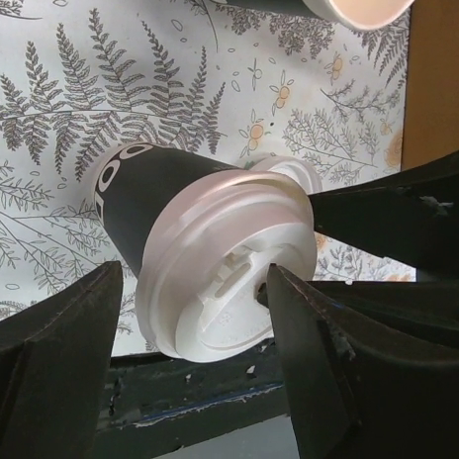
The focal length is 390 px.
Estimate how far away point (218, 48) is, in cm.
24.8
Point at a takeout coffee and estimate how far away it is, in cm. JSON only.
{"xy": [200, 226], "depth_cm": 14.3}
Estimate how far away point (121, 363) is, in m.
0.314
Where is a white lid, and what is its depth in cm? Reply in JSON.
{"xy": [198, 310], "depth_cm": 14.8}
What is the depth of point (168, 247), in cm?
14.4
